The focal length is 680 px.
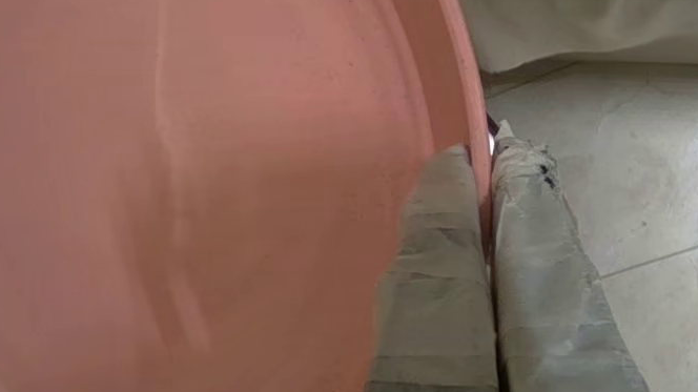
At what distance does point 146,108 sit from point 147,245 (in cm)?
3.8

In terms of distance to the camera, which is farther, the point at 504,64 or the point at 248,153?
the point at 504,64

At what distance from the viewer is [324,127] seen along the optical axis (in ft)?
0.56

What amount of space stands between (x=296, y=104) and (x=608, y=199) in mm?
927

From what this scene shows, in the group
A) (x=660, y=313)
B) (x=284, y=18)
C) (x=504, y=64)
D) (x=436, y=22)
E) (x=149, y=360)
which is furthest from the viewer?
(x=660, y=313)

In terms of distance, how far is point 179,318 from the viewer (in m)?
0.20

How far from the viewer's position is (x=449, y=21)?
125 mm

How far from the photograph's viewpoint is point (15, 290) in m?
0.21

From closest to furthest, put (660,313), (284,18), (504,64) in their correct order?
(284,18), (504,64), (660,313)

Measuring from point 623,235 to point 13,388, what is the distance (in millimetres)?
943

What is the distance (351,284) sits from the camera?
172mm

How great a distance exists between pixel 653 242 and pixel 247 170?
3.065ft

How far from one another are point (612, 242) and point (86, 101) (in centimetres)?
93.9

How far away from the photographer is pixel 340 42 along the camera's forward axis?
0.16 metres

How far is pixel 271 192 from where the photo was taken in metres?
0.18

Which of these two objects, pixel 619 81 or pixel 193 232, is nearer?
pixel 193 232

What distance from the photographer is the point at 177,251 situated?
0.644ft

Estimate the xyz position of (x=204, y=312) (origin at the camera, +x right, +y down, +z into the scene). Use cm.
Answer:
(-3.9, 3.3, 19.6)

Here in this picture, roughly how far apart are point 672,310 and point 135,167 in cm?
96.4

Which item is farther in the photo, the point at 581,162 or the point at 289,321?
the point at 581,162

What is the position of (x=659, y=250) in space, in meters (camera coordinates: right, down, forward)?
(0.470, 0.083, 0.975)

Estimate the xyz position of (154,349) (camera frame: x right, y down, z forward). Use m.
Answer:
(-0.055, 0.044, 0.201)

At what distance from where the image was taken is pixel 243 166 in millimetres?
184
